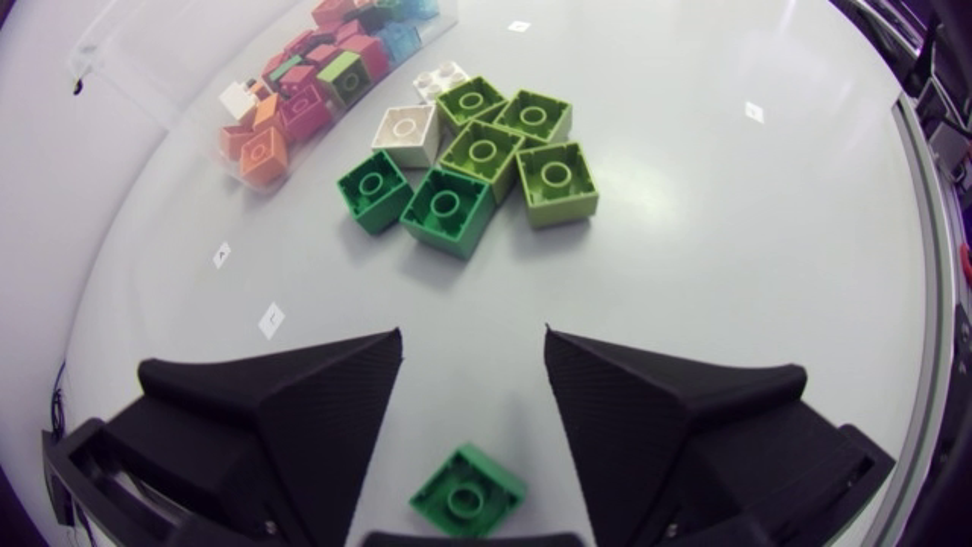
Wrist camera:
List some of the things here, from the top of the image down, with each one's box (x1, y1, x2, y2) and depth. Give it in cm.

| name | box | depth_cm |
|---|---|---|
| pink toy block | [334, 20, 366, 44] | 18.7 |
| pink toy block | [284, 30, 313, 58] | 16.5 |
| red toy block | [340, 35, 389, 82] | 21.1 |
| red toy block | [304, 44, 342, 68] | 18.3 |
| white toy block | [413, 61, 469, 103] | 19.6 |
| pink toy block | [279, 65, 319, 96] | 17.9 |
| dark green toy block | [436, 76, 506, 134] | 18.4 |
| white toy block | [219, 82, 258, 126] | 15.4 |
| pink toy block | [281, 85, 331, 141] | 20.2 |
| dark green toy block | [494, 90, 573, 147] | 16.5 |
| white toy block | [372, 105, 440, 169] | 17.9 |
| dark green toy block | [440, 120, 525, 204] | 17.0 |
| red toy block | [220, 126, 255, 161] | 16.5 |
| red toy block | [240, 128, 289, 188] | 19.2 |
| dark green toy block | [516, 143, 598, 228] | 14.7 |
| dark green toy block | [339, 150, 413, 234] | 16.8 |
| dark green toy block | [399, 169, 495, 258] | 15.2 |
| dark green toy block | [410, 444, 527, 538] | 10.4 |

